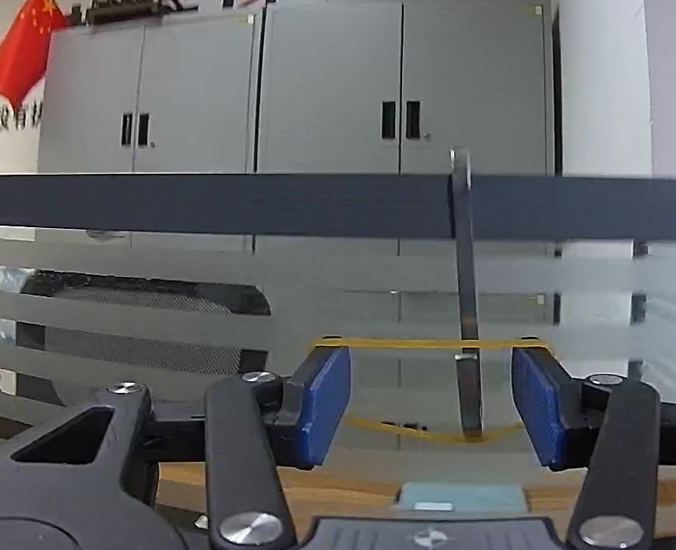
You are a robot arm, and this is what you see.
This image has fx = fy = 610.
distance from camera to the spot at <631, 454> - 7 cm
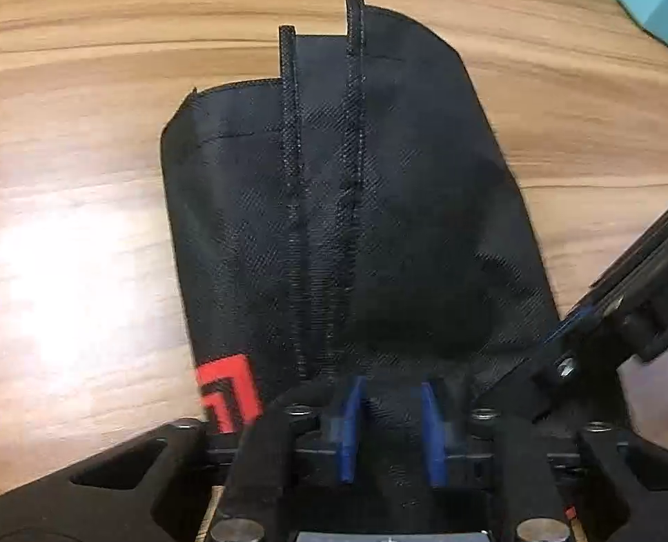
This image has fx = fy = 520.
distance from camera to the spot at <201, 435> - 10 cm
